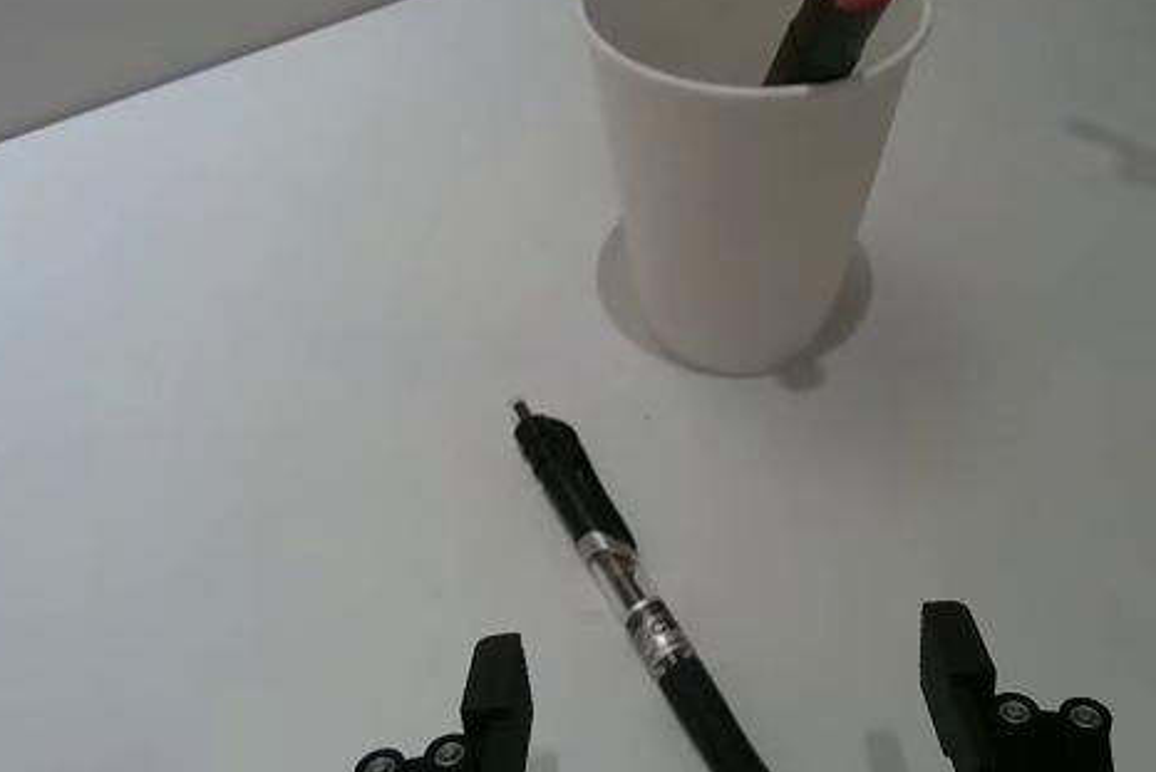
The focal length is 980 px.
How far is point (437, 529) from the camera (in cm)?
26.8
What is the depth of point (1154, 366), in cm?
32.0
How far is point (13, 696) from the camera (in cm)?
23.3
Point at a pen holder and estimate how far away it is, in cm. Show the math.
Location: (742, 192)
Opposite edges: (595, 85), (875, 181)
Apparent size = sqrt((875 - 595)^2 + (181 - 85)^2) = 296 px
Real size: about 7.7 cm
Depth = focal length * real size / apparent size = 980 * 7.7 / 296 = 25.5 cm
